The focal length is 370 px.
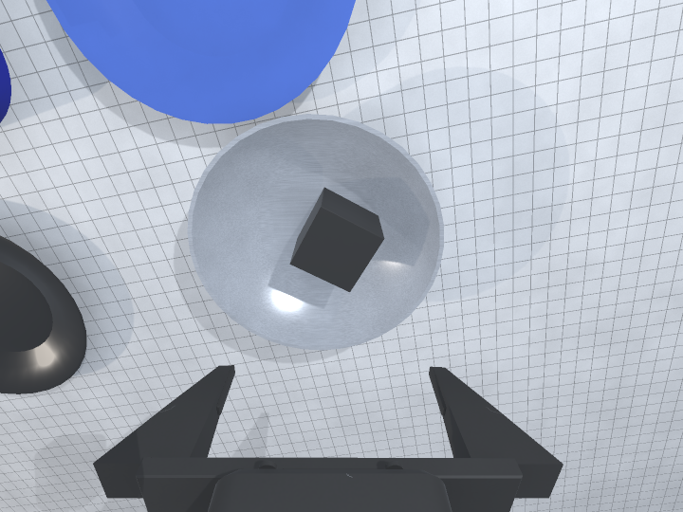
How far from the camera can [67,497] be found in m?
0.472

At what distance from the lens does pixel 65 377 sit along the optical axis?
358 millimetres

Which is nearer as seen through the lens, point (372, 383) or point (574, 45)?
point (574, 45)

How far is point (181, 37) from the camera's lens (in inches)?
9.74

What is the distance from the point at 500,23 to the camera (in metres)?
0.247

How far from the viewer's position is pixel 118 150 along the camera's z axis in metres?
0.284

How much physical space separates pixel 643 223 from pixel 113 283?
1.532ft

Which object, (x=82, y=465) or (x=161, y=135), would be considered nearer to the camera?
(x=161, y=135)

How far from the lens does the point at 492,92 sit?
265mm

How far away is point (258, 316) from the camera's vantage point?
0.305m

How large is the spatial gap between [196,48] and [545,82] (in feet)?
0.808

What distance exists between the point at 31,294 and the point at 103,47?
0.235 metres

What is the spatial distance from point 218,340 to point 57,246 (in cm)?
16.2

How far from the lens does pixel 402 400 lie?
39.7cm

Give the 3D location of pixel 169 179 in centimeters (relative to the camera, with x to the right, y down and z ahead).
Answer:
(-13.8, -6.1, 29.3)

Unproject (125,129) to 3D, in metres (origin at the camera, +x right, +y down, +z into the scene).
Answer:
(-0.163, -0.096, 0.277)
